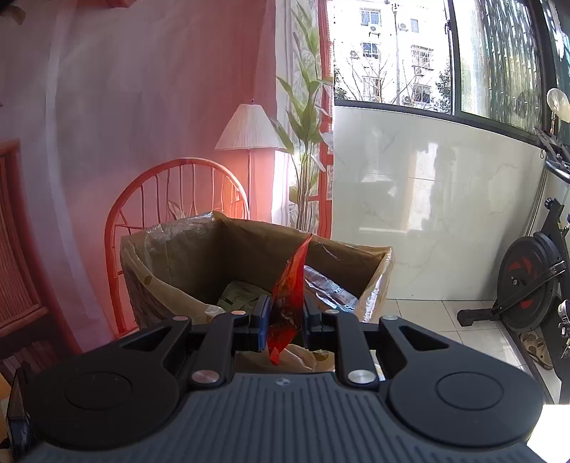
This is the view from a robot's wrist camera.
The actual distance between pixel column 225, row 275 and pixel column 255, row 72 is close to 519 mm.
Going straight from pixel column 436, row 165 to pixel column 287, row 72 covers 841 mm.
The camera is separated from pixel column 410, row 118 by 1044 mm.
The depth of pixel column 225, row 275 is 462 mm.
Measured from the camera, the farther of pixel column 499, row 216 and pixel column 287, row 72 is pixel column 499, row 216.
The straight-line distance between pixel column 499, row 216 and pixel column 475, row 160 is 357 mm.
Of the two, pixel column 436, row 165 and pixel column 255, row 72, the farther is pixel column 436, row 165.
